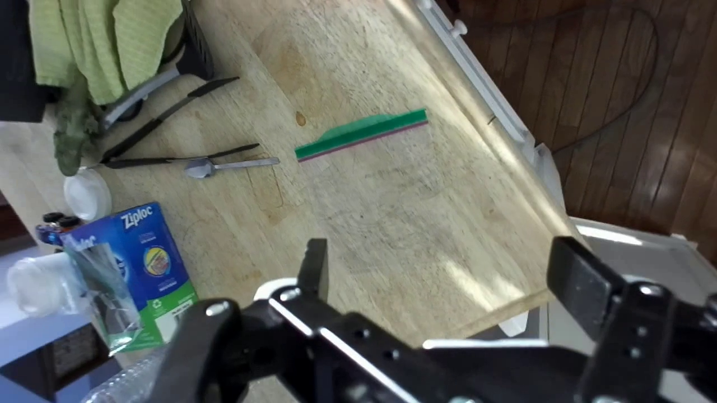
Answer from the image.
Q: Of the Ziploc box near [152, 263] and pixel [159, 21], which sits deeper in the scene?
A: the Ziploc box near [152, 263]
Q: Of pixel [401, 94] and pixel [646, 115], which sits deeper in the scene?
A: pixel [646, 115]
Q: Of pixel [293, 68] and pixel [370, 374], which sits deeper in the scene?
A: pixel [293, 68]
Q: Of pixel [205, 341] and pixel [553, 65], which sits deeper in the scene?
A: pixel [553, 65]
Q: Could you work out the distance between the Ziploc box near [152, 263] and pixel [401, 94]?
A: 42.5cm
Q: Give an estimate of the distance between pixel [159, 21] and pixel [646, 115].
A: 122.7cm
